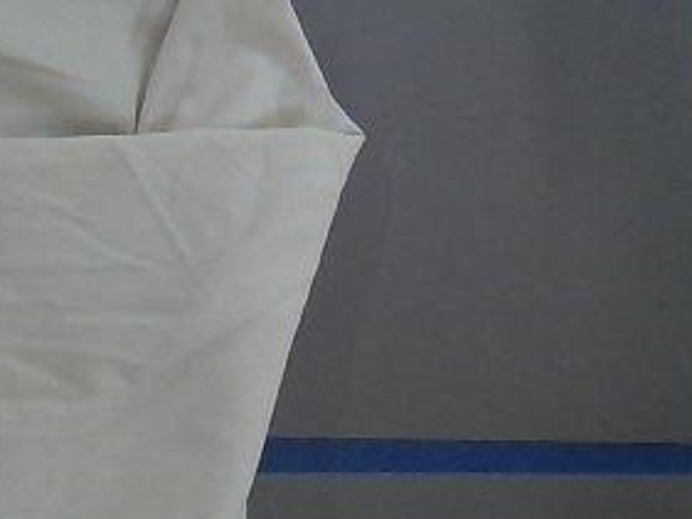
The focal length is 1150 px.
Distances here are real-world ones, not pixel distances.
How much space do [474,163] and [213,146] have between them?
0.320ft

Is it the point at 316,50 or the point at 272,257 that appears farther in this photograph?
the point at 316,50

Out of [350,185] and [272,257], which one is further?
[350,185]

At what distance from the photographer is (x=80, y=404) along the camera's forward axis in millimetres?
287

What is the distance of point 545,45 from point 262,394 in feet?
0.556

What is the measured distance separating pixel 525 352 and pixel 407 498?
0.063 meters

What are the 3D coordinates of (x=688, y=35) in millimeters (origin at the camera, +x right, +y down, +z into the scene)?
(128, -84, 425)

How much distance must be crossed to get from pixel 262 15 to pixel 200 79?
0.083 ft

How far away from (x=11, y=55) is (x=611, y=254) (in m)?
0.205

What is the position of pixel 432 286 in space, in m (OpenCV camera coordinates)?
(0.027, 0.008, 0.354)

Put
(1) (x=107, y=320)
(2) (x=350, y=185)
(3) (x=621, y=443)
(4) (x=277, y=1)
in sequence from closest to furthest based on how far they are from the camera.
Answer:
(1) (x=107, y=320) → (4) (x=277, y=1) → (2) (x=350, y=185) → (3) (x=621, y=443)

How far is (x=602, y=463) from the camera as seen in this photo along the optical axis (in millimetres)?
372

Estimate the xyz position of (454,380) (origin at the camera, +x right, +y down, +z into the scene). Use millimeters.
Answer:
(33, 37, 352)

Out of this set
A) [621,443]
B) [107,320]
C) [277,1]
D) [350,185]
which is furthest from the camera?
[621,443]

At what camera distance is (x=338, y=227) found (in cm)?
34.3

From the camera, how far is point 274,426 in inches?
12.66

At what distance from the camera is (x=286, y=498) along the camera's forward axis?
319 mm

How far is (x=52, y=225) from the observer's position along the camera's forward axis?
0.294m

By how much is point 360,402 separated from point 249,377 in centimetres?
4.7

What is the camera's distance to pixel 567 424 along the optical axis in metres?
0.368

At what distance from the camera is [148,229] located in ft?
0.989

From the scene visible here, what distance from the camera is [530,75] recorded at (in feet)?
1.272
